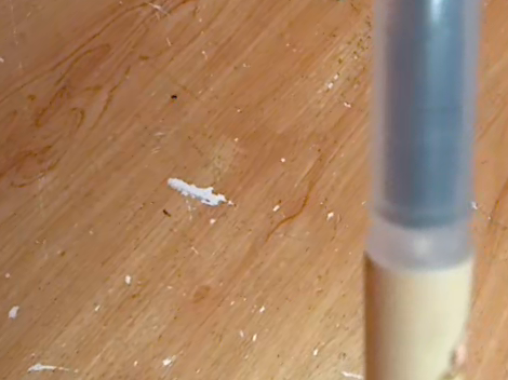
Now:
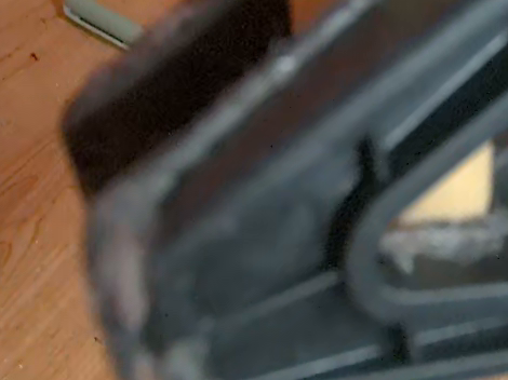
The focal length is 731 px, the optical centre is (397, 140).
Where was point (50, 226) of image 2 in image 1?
[122, 95]
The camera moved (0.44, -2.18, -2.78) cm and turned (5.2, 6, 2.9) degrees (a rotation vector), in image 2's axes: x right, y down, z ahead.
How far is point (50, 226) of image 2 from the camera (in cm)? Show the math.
In image 1: (122, 95)
Lens distortion: small, but non-square pixels can throw off triangulation
Depth by eye ~ 38.0 cm
